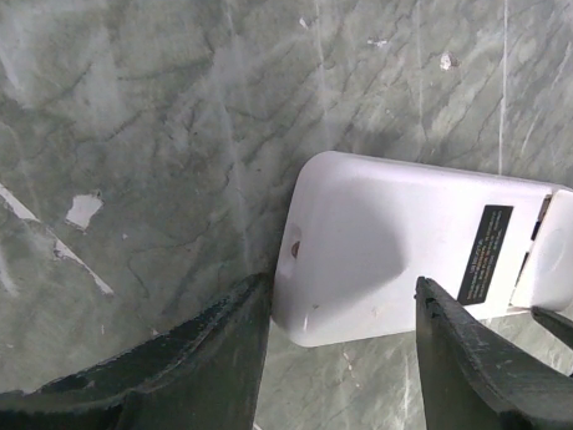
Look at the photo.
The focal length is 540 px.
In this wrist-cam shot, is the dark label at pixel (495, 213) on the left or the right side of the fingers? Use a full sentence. From the hand's current position, the dark label at pixel (495, 213) is to the right.
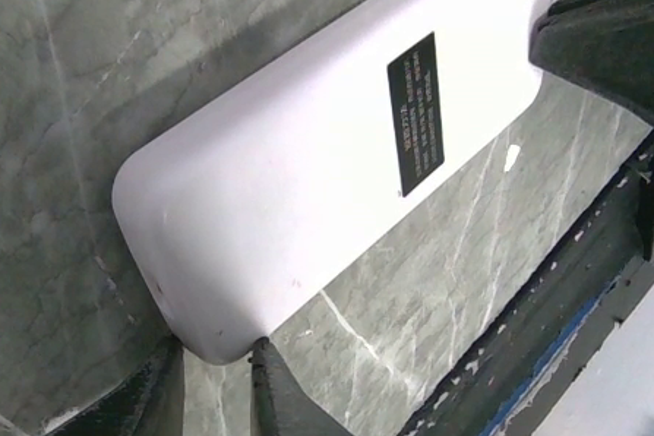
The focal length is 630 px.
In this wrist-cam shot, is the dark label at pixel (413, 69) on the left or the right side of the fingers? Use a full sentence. From the hand's current position, the dark label at pixel (413, 69) is to the right.
